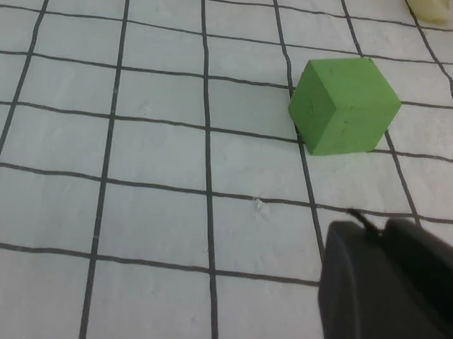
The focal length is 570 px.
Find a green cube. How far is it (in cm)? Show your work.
Pixel: (345, 103)
Edge pixels: (288, 108), (400, 103)
Apparent size = sqrt((400 - 288)^2 + (108 - 103)^2) = 112 px
True size: about 5.7 cm
Depth = focal length * true size / apparent size = 570 * 5.7 / 112 = 29.0 cm
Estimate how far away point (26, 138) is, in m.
0.28
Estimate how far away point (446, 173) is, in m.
0.30
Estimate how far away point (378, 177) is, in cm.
29.2
